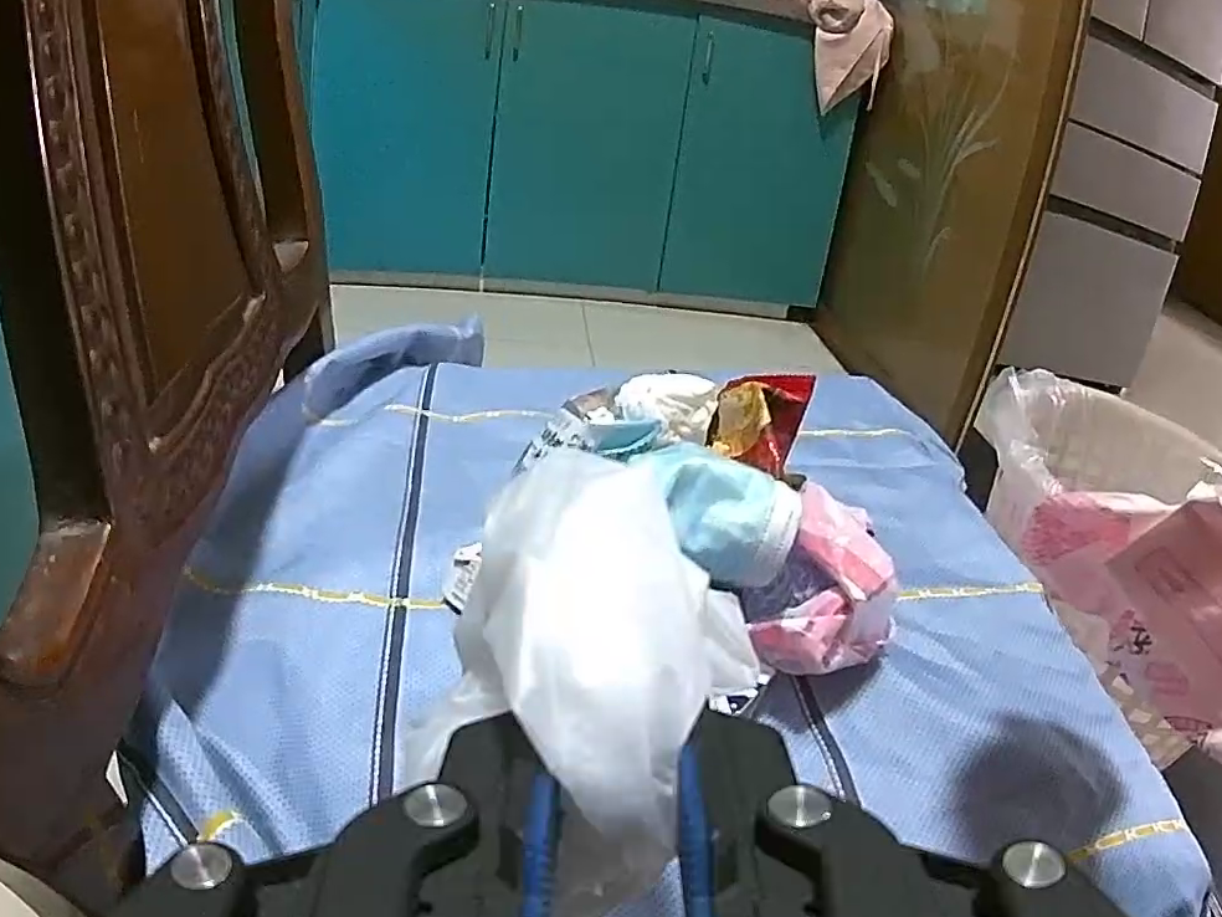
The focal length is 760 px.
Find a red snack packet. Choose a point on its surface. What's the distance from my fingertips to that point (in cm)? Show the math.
Where the fingertips would meet: pixel (610, 671), depth ≈ 13.1 cm
Red snack packet: pixel (763, 409), depth ≈ 36.8 cm
Forward = object depth - fingertip depth = 36.8 - 13.1 = 23.7 cm
Right of the fingertips ≈ 7.4 cm
Down from the fingertips ≈ -6.6 cm
Total distance = sqrt(forward^2 + right^2 + down^2) = sqrt(23.7^2 + 7.4^2 + (-6.6)^2) = 25.7 cm
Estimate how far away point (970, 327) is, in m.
1.227
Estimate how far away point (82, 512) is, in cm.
18.2
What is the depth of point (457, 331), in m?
0.548
